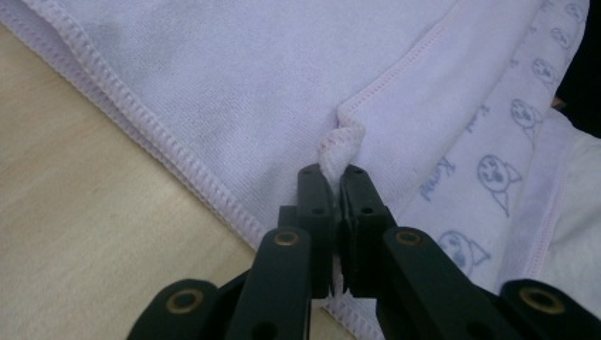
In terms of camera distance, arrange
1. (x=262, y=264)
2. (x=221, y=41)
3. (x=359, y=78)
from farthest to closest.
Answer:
(x=359, y=78), (x=221, y=41), (x=262, y=264)

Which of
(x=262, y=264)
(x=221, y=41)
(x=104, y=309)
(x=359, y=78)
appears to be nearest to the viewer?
(x=262, y=264)

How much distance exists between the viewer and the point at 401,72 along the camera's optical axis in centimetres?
15.6

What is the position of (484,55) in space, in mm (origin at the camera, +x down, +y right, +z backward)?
(-66, 107, -177)

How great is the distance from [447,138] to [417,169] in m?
0.029

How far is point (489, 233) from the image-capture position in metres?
0.129

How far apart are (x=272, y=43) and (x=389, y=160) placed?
7.0 centimetres

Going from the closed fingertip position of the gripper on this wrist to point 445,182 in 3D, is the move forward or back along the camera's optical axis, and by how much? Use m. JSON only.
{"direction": "forward", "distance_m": 0.021}

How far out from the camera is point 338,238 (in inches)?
3.40

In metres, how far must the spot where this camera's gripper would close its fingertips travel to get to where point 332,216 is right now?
0.032

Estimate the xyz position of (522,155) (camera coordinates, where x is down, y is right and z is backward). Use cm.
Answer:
(-0.8, 12.2, -16.6)

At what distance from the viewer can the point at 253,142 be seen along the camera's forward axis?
103mm

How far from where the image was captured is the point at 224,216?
0.088 meters

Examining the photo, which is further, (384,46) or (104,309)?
(384,46)

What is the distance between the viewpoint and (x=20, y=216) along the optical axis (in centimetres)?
8.8

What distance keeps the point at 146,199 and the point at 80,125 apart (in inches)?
1.36

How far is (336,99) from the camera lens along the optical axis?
132 mm

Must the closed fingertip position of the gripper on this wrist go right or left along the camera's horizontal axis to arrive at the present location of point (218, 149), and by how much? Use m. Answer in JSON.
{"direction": "left", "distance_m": 0.036}

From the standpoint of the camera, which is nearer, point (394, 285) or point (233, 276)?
point (394, 285)

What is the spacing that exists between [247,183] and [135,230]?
1.49 inches

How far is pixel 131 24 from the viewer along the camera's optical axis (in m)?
0.101

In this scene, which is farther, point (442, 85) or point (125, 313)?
point (442, 85)

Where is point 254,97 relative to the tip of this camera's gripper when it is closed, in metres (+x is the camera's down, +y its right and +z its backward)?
(-0.033, -0.027, -0.001)

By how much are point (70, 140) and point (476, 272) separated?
0.495 feet

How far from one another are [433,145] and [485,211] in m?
0.038

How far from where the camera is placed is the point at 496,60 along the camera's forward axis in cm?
17.7

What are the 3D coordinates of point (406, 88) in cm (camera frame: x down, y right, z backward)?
(-4.0, 5.2, -15.0)
